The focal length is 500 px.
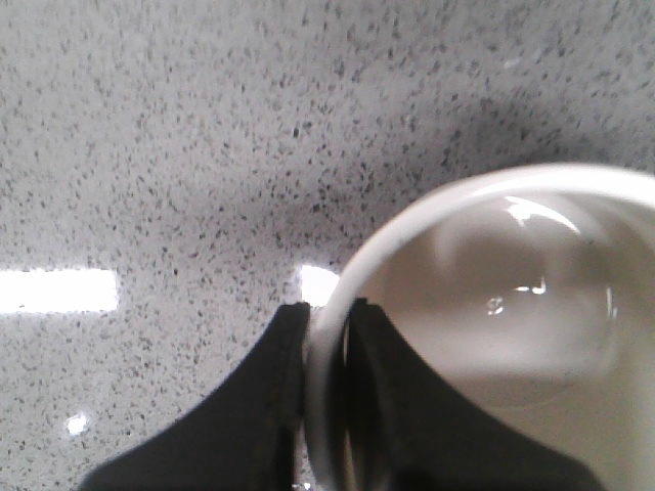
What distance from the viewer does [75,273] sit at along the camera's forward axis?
0.689 feet

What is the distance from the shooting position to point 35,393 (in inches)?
8.69

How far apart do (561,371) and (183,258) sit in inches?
5.60

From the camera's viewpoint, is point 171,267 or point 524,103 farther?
point 171,267

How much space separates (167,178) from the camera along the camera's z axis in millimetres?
197

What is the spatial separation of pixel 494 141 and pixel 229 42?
102 mm

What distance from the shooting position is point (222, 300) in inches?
7.78

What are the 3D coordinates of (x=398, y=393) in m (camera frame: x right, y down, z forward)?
(0.011, 0.026, 0.077)

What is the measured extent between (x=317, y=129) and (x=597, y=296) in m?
0.108

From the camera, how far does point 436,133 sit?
0.174 meters

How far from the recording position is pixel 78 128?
0.665ft

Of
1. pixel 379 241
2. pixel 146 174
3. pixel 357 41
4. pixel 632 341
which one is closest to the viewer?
pixel 379 241

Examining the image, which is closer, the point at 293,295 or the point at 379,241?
the point at 379,241

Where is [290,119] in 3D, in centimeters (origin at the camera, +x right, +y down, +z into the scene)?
(-1.4, -3.8, 18.4)

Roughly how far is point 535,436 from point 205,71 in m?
0.170

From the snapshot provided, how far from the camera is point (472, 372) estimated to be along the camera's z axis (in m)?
0.175

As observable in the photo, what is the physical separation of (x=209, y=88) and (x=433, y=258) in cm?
10.4

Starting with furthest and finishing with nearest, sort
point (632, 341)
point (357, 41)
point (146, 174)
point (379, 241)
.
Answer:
point (146, 174), point (357, 41), point (632, 341), point (379, 241)

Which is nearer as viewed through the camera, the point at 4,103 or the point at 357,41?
the point at 357,41

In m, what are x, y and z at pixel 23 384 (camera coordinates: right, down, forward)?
(-0.134, 0.071, 0.221)

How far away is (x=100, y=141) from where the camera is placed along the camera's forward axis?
0.201 m

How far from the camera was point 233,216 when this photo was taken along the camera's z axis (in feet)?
0.633

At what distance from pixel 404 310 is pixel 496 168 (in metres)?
0.058
